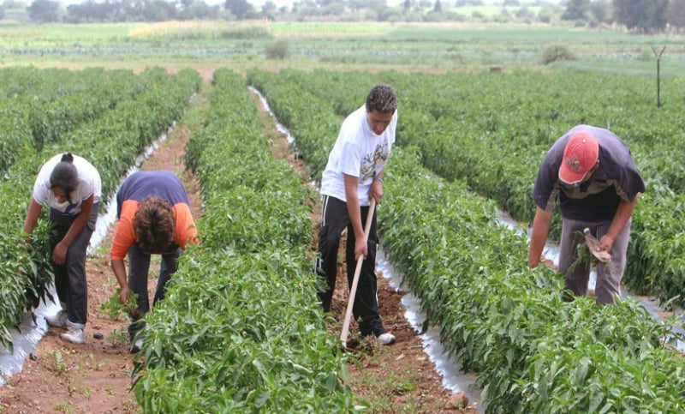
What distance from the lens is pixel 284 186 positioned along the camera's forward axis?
9.62m

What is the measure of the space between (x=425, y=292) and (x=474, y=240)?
640 millimetres

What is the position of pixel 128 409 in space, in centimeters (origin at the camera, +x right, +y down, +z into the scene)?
(-147, 140, 598)

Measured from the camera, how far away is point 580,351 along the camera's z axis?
14.5 feet

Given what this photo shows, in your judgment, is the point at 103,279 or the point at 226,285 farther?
the point at 103,279

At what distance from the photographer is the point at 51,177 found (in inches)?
256

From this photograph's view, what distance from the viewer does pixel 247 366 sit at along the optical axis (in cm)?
439

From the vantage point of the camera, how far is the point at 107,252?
10.7 meters

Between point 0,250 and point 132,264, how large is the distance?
1.10 meters

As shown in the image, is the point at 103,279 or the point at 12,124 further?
the point at 12,124

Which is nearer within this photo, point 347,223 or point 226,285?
point 226,285

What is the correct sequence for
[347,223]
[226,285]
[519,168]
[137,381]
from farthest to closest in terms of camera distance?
[519,168] → [347,223] → [226,285] → [137,381]

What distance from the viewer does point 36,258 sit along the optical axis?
728 cm

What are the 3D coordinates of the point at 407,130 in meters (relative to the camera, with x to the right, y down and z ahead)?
(1.35, -1.59, 18.12)

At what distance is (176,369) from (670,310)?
492 cm

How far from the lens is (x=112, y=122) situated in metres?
17.2

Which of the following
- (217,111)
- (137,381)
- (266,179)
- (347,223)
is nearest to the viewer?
(137,381)

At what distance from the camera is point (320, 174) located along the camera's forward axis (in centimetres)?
1322

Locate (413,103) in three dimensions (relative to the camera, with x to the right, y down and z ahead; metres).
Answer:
(2.13, -3.09, 25.86)

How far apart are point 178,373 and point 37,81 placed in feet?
101

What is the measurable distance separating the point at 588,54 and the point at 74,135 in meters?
66.4

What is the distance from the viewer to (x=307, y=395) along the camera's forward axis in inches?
160

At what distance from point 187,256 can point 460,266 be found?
80.1 inches
